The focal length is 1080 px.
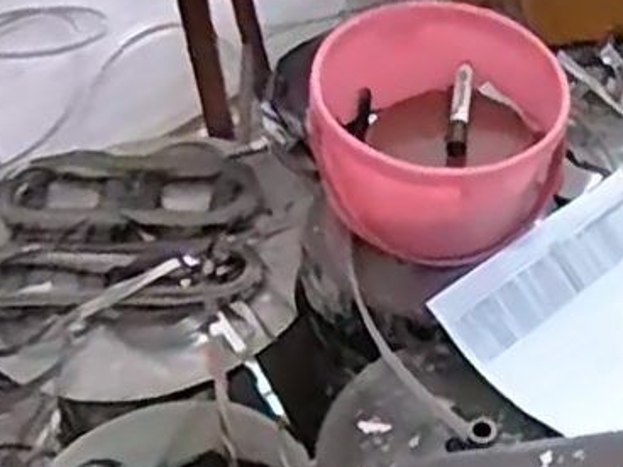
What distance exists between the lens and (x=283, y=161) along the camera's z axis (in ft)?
4.22

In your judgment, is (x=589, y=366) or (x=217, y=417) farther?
(x=217, y=417)

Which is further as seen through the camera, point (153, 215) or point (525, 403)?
point (153, 215)

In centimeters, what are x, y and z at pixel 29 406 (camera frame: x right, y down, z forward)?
(-37.1, 23.2, 150.2)

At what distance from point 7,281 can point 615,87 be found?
67.1 cm

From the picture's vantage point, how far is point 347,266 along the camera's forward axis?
3.258 ft

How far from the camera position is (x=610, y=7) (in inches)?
45.35

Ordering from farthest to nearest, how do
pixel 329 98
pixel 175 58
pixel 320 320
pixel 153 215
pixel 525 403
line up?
pixel 175 58
pixel 153 215
pixel 320 320
pixel 329 98
pixel 525 403

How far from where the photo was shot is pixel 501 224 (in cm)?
94.0

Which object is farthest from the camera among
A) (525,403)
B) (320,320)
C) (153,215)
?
(153,215)

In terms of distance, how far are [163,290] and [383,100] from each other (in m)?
0.32

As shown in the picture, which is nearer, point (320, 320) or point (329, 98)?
point (329, 98)

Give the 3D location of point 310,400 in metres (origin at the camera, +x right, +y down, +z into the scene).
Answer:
(0.000, 0.175, 1.143)

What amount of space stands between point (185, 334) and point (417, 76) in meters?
0.36

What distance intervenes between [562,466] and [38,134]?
140.3 cm

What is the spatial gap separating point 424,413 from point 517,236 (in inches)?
7.37

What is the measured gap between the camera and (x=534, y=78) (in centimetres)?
102.8

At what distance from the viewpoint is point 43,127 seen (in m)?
1.87

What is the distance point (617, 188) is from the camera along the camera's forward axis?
3.366ft

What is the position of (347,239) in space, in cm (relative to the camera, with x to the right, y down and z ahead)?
(3.4, 0.5, 99.0)

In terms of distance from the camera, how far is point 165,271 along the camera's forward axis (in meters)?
1.18

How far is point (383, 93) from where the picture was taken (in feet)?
3.38

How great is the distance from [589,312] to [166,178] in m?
0.56
